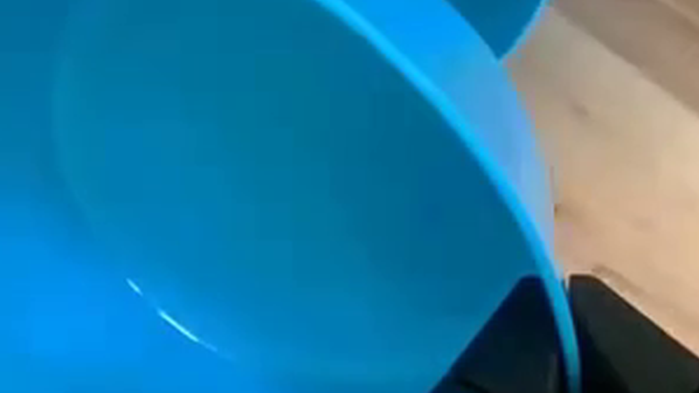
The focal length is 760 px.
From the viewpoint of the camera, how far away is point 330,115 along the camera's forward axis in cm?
13.6

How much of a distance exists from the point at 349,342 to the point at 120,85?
0.065m

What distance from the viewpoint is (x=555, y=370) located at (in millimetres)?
73

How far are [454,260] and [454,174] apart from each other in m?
0.018

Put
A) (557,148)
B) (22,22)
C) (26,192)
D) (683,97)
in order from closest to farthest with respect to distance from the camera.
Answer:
1. (22,22)
2. (26,192)
3. (683,97)
4. (557,148)

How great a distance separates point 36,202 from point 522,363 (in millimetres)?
110

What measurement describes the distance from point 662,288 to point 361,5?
18.2 centimetres

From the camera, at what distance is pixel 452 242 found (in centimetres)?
13.5

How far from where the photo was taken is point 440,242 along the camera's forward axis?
0.450 ft

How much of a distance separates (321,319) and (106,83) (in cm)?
6.0

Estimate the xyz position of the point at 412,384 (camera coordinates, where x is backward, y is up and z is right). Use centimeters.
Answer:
(-14.9, -3.7, 1.3)

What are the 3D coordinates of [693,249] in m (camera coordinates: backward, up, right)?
(-0.219, -0.016, 0.106)

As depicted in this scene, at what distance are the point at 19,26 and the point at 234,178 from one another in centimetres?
4.3

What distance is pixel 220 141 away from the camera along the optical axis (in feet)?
0.484

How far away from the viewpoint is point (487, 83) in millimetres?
100

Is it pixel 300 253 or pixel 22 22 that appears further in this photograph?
pixel 300 253

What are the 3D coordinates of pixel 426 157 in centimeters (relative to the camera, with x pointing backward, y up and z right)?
(-13.0, 0.7, 1.4)

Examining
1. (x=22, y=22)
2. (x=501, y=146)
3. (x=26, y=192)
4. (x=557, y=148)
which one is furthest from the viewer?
(x=557, y=148)

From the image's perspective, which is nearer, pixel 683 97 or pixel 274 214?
pixel 274 214

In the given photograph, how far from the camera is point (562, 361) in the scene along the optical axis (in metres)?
0.078

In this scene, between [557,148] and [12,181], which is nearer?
[12,181]

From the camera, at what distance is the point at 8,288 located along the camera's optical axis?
0.151 meters

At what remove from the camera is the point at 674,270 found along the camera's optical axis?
22.3cm
